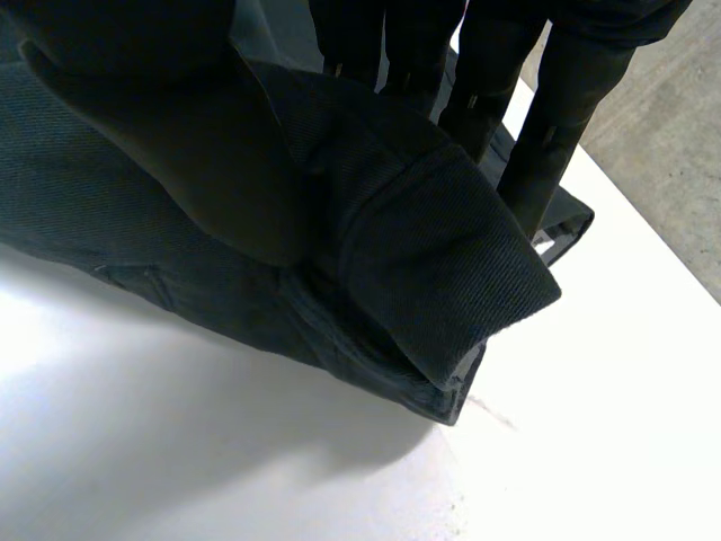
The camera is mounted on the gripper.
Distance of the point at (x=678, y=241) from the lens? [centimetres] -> 58.5 cm.
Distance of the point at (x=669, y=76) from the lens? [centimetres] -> 56.7 cm.
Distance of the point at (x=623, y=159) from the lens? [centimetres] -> 62.1 cm.
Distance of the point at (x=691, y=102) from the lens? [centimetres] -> 55.4 cm.
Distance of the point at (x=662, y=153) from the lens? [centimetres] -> 58.5 cm.
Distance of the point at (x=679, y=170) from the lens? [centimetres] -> 57.3 cm.
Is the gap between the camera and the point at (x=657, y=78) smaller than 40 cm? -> No.
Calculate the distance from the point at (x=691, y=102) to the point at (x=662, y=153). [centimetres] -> 6.7 cm.
